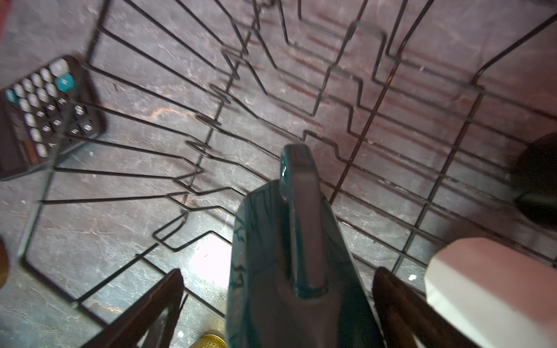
Centering the claw on the black calculator means moving it 11.8 in to the left and 2.8 in up.
From the viewpoint of this photo, the black calculator is 10.4 in away.
